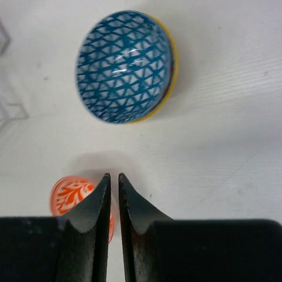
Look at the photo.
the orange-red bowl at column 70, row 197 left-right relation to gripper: Left
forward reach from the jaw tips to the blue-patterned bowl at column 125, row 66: 16.4 cm
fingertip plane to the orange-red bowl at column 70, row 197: 8.6 cm
